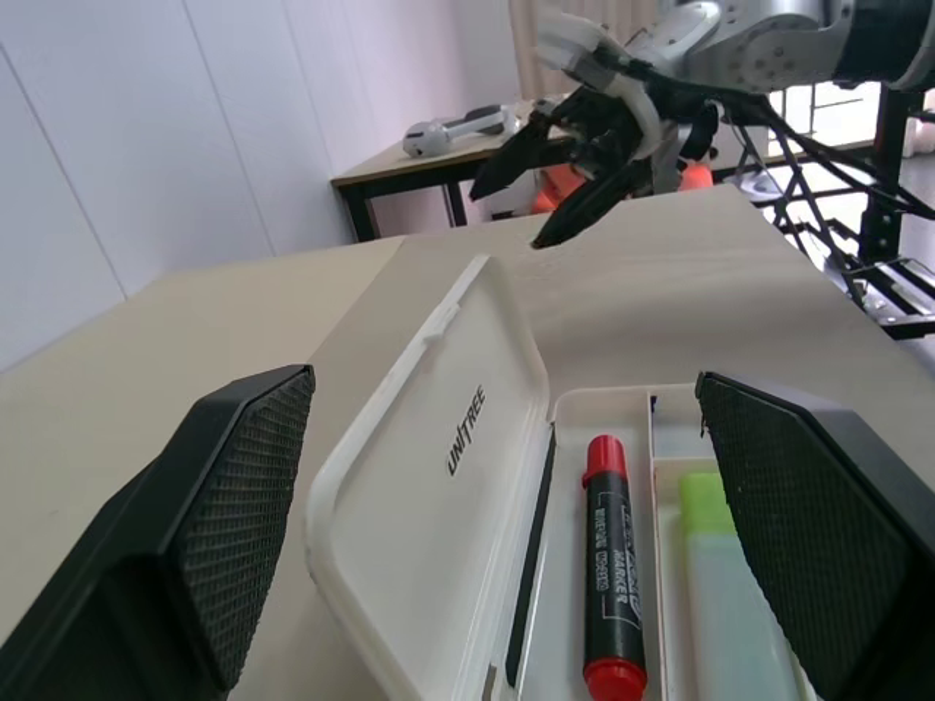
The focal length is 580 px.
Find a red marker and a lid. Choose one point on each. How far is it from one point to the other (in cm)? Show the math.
Red marker: pixel (605, 570), depth ≈ 20.1 cm
Lid: pixel (440, 453), depth ≈ 20.1 cm
Offset across the image ≈ 7.1 cm
Depth offset = 20.1 − 20.1 = 0.0 cm
Distance = √(offset across the image² + depth offset²) = √(7.1² + 0.0²) = 7.1 cm
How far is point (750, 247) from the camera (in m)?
0.49
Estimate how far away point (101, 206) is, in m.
0.74
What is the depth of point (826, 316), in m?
0.35
